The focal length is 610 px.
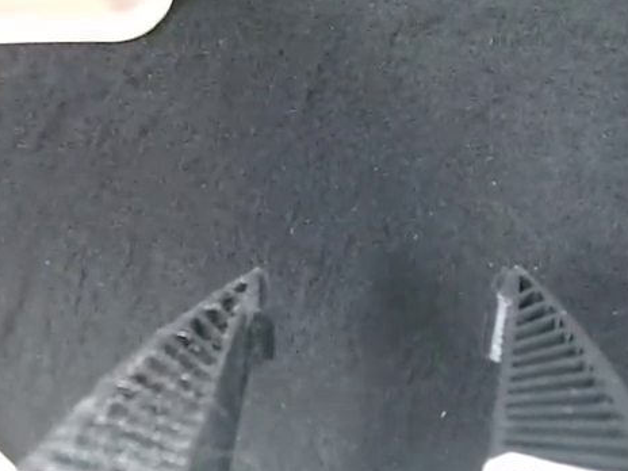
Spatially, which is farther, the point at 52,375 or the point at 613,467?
the point at 52,375

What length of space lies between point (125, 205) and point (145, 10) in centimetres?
6.1

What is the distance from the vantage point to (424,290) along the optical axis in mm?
163

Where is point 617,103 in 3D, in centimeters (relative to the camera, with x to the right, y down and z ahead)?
(8.7, -3.8, 17.2)

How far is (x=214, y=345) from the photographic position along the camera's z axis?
0.106 meters

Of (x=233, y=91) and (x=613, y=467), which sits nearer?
(x=613, y=467)

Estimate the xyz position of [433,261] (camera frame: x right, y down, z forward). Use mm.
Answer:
(32, 7, 165)

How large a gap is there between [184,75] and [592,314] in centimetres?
13.3

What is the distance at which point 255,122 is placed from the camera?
0.584 feet

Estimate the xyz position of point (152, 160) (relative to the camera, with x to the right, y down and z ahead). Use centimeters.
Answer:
(-4.7, -2.2, 17.7)

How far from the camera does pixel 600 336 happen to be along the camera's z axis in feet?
0.516

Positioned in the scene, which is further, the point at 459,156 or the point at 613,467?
the point at 459,156

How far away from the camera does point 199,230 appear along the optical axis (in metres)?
0.171

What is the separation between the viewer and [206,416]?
0.091 meters

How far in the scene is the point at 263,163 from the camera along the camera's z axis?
0.175 metres

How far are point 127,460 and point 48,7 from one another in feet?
0.479

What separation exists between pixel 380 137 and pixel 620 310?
0.079m

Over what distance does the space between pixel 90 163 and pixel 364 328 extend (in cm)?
9.2

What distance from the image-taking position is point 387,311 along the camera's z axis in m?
0.162

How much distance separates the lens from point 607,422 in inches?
3.40

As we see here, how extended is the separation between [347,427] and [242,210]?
64 mm
